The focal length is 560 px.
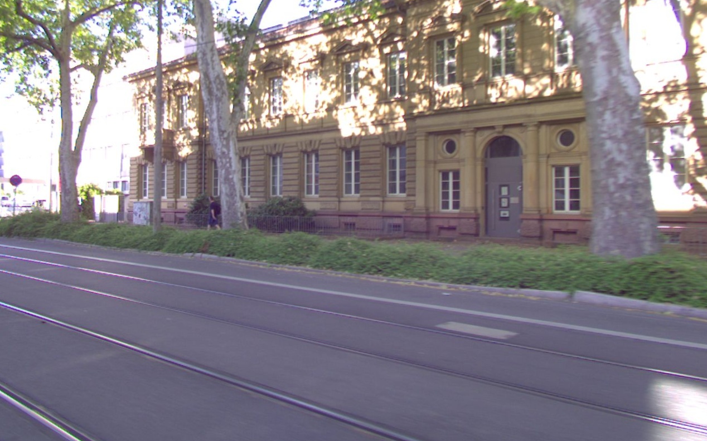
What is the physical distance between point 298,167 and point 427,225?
328 inches

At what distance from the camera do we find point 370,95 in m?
26.1

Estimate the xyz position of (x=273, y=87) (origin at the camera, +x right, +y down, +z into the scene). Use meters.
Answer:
(-4.43, -7.15, 30.21)

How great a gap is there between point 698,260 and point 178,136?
2986 cm

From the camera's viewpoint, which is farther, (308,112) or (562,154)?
(308,112)

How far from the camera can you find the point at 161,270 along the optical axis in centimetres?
1222

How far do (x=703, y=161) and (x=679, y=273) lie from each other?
455 inches

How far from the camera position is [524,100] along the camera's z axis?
2092 cm

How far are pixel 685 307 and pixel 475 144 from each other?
14.2 metres

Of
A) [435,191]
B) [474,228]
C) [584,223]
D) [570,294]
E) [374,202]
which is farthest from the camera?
[374,202]

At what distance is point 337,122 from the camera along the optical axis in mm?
27114

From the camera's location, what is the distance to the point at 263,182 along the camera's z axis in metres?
30.2

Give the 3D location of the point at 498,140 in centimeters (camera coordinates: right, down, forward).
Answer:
(552, -306, 2232)

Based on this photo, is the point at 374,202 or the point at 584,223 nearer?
the point at 584,223

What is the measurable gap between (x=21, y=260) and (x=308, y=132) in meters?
16.9

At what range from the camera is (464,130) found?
22.4 meters

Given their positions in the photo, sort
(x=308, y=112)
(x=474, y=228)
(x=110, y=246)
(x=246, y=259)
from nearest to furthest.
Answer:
(x=246, y=259), (x=110, y=246), (x=474, y=228), (x=308, y=112)

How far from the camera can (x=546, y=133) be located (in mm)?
21010

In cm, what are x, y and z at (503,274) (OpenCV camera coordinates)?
(264, 93, 1048)

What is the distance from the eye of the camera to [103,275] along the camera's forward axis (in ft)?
35.5

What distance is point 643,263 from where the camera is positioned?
374 inches

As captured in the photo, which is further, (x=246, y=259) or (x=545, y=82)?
(x=545, y=82)

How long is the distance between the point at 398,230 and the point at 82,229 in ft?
44.5
